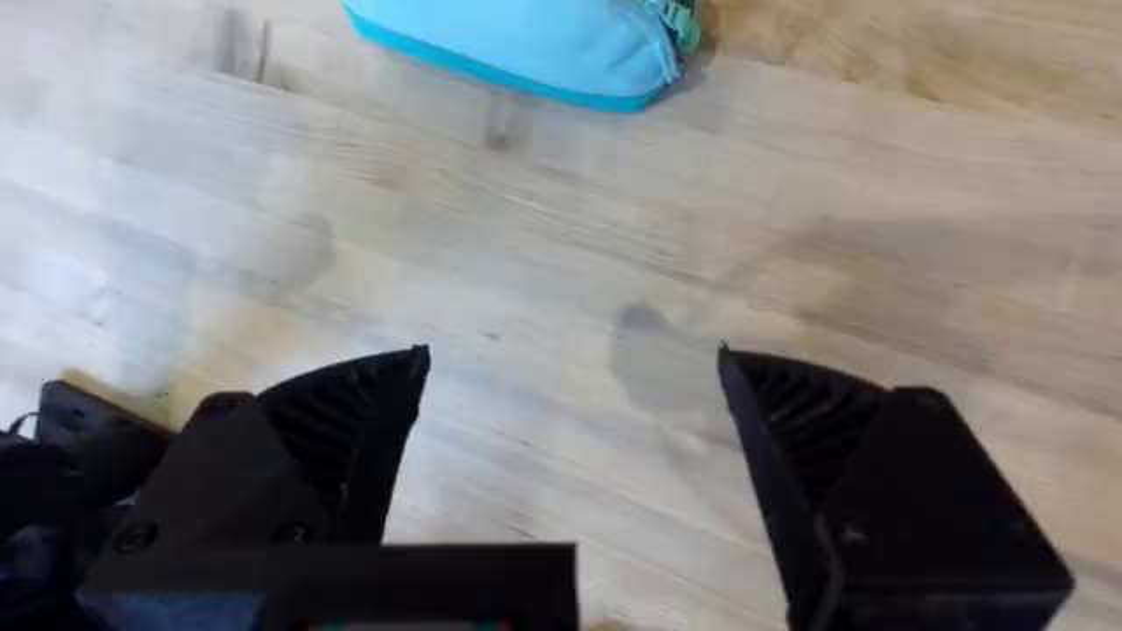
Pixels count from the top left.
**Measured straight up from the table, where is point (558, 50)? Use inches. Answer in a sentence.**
It's 2.3 inches up.

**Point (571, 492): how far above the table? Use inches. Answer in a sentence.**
It's 0.0 inches up.

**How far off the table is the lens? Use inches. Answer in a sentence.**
It's 15.8 inches up.

